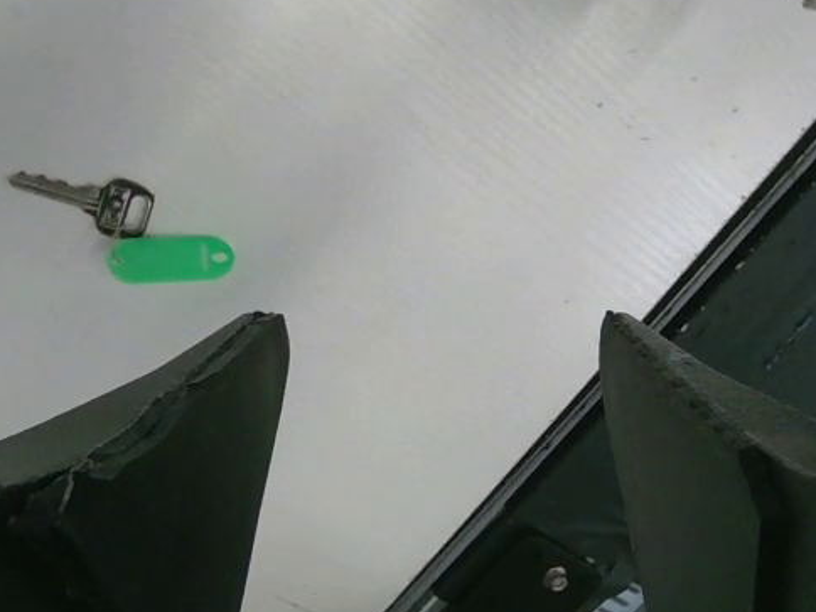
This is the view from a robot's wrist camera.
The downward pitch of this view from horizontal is 62 deg.
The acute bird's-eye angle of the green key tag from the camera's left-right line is 6 deg.
